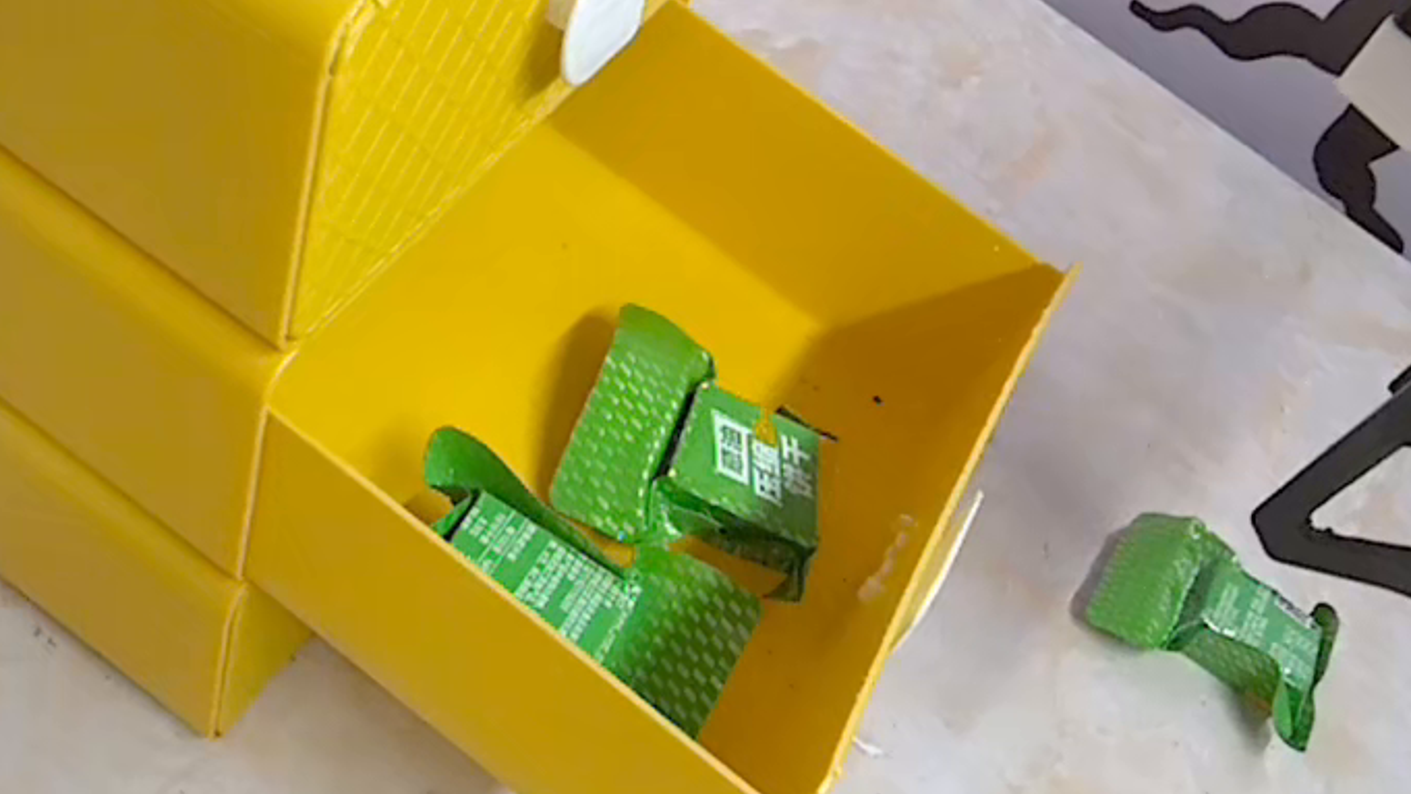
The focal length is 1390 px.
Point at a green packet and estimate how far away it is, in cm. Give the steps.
Position in the image: (659, 616)
Edge pixels: (429, 482), (732, 671)
Apparent span = sqrt((732 - 429)**2 + (671 - 482)**2) = 357 px
Real span ~ 8.1 cm
Depth = focal length * real span / apparent span = 1390 * 8.1 / 357 = 31.5 cm
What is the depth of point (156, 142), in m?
0.234
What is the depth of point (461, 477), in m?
0.322
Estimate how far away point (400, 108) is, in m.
0.235
